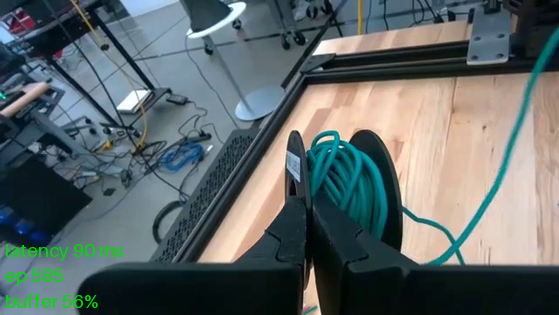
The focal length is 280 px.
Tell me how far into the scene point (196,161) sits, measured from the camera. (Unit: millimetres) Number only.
1864

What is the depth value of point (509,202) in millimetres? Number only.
290

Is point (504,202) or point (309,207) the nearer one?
point (309,207)

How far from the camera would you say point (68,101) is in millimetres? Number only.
3468

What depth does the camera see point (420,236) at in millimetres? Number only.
302

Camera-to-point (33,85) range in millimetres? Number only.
1748

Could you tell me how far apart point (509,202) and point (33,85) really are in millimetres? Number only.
2363

